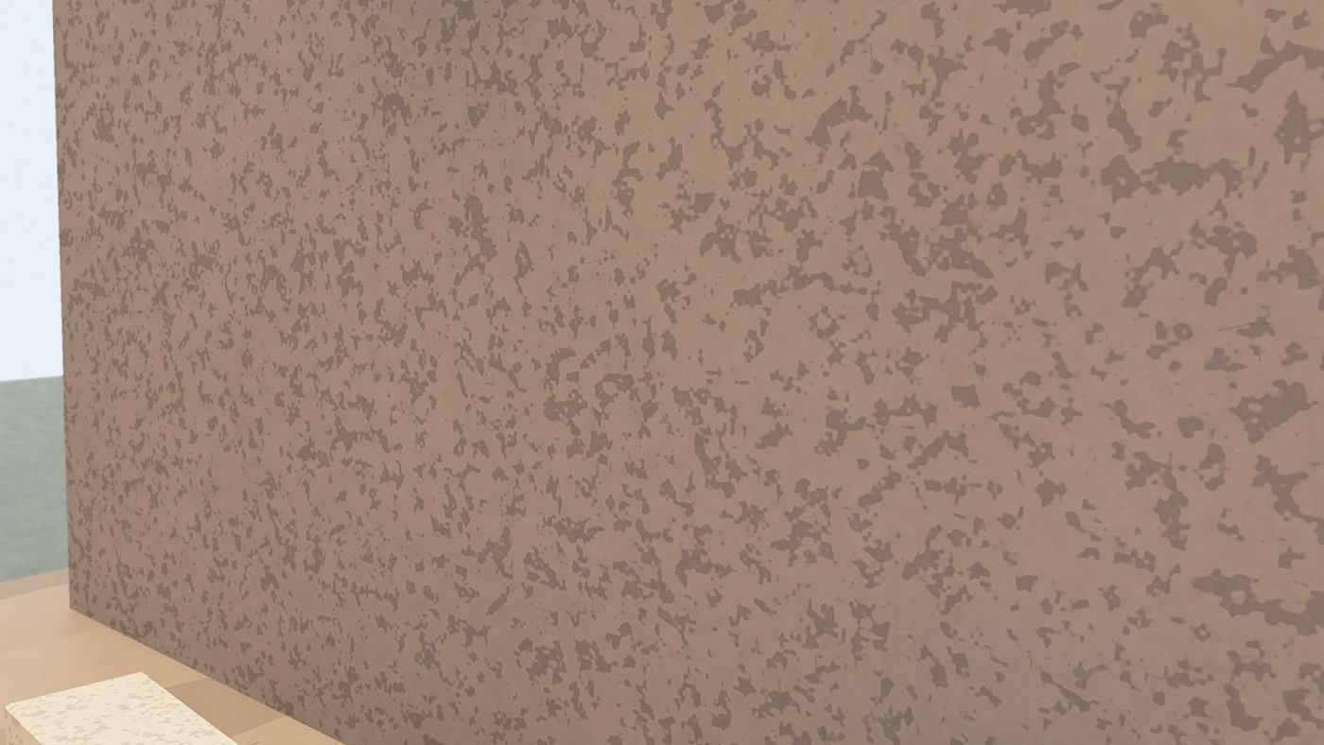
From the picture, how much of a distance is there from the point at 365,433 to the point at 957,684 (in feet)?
0.477

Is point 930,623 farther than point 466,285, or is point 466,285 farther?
point 466,285

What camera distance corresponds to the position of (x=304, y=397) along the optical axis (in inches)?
11.57

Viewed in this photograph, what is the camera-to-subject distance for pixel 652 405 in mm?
229

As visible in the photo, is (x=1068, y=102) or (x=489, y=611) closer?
(x=1068, y=102)

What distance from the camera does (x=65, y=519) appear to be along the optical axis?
9.105ft

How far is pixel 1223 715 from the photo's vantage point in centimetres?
17.1

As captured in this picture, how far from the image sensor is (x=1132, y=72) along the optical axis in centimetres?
17.0

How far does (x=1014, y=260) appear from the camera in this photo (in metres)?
0.183

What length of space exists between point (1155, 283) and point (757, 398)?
69mm

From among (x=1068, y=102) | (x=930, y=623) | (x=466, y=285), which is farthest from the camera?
(x=466, y=285)

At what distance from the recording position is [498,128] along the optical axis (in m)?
0.246

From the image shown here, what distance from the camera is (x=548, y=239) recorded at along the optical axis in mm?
241

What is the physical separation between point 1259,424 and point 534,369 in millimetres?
132

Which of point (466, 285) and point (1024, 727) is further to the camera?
point (466, 285)

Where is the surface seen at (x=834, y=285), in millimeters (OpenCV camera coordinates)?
(28, -14, 202)

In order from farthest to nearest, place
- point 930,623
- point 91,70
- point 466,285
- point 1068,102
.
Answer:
point 91,70
point 466,285
point 930,623
point 1068,102

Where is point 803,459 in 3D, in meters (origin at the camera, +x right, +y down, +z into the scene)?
(0.024, 0.015, 0.209)

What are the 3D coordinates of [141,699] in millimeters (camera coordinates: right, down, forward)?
(-97, 61, 233)

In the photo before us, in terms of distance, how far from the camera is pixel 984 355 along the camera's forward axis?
18.8 centimetres

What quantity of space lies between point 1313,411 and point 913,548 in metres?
0.062

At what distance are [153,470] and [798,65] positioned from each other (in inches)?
8.79

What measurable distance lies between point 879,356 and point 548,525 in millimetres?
82
